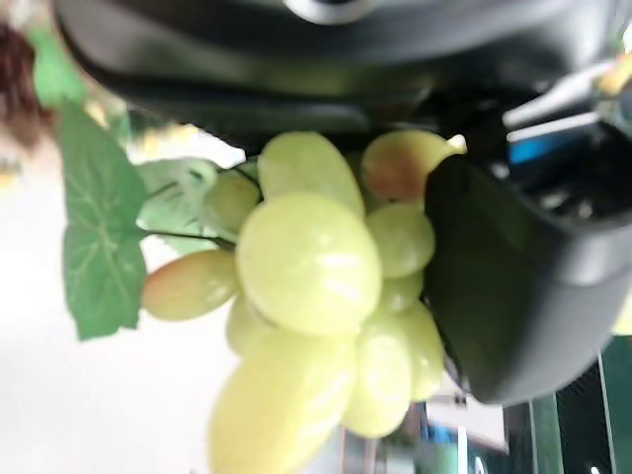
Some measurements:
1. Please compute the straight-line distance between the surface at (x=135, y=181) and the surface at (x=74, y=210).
0.017 metres
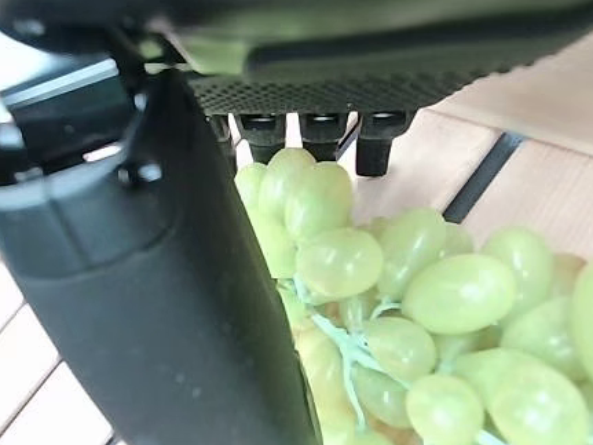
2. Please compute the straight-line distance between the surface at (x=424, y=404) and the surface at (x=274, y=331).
0.058 metres
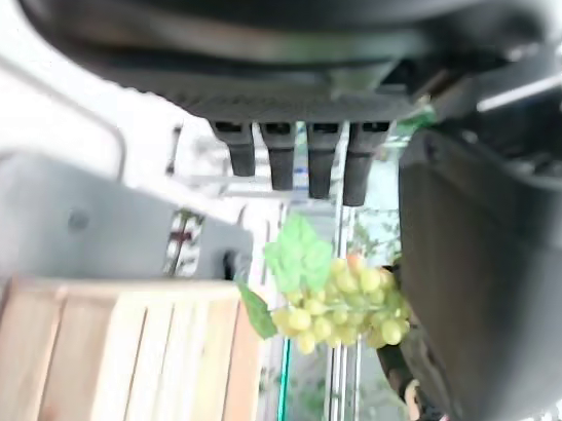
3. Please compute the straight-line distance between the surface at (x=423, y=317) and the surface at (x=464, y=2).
0.064 metres
